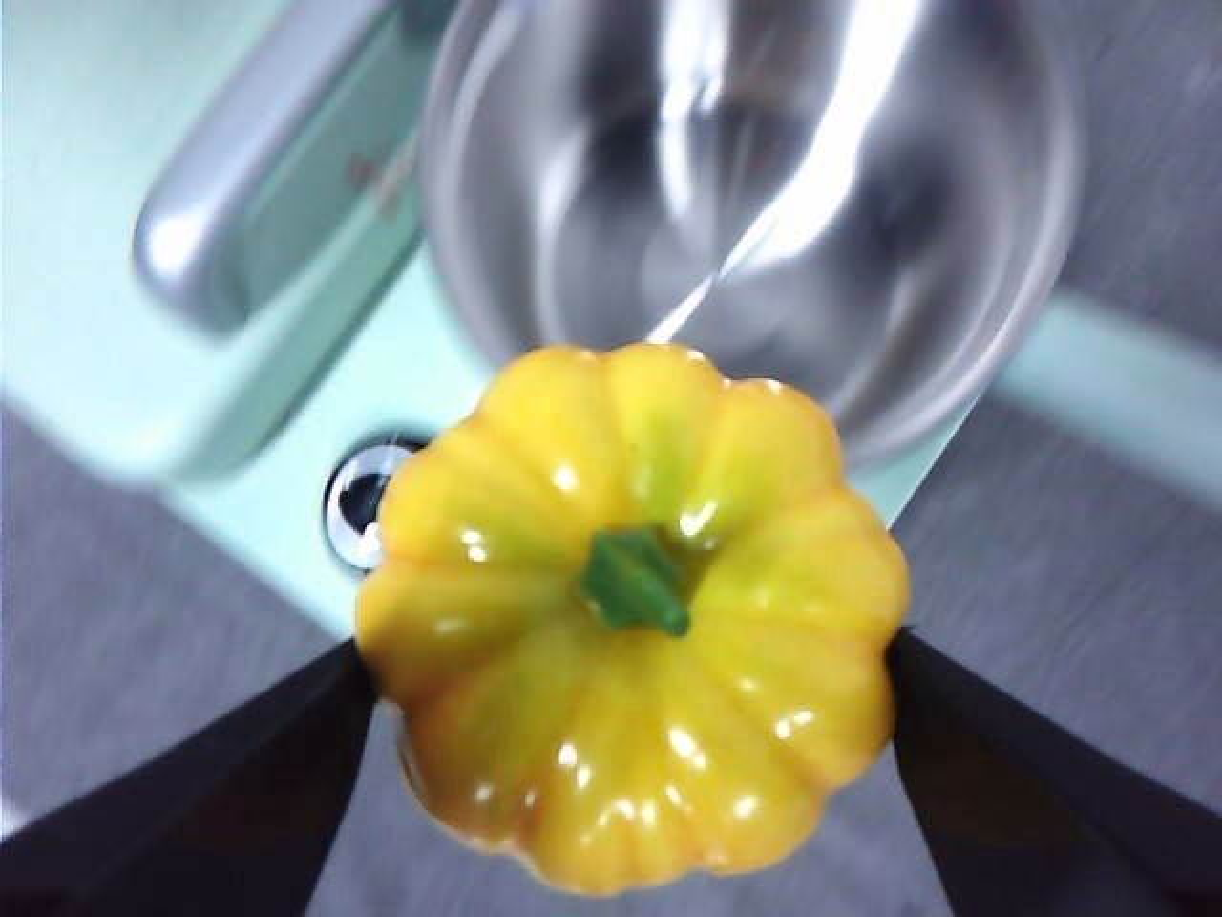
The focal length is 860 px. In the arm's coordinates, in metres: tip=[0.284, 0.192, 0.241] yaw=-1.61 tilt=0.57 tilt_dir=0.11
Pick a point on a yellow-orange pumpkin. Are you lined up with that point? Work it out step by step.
Yellow-orange pumpkin: pixel (631, 612)
Spot straight below the gripper: (633, 662)
Offset right in the image ≈ 0.001 m
Offset up in the image ≈ 0.006 m
Image right, in the arm's axes = (cos(yaw), sin(yaw)) = (cos(-1.61), sin(-1.61)) = (-0.039, -0.999)
Image up, in the arm's axes = (-sin(yaw), cos(yaw)) = (0.999, -0.039)
Move = offset right × image right + offset up × image up = 0.001 × (-0.039, -0.999) + 0.006 × (0.999, -0.039) = (0.006, -0.001) m
New position = tip + move = (0.284, 0.192) + (0.006, -0.001) = (0.290, 0.191) m
Length of the move = √(0.006² + (-0.001)²) = 0.006 m
Lined up (within 0.02 m)? 0.006 < 0.02, so yes
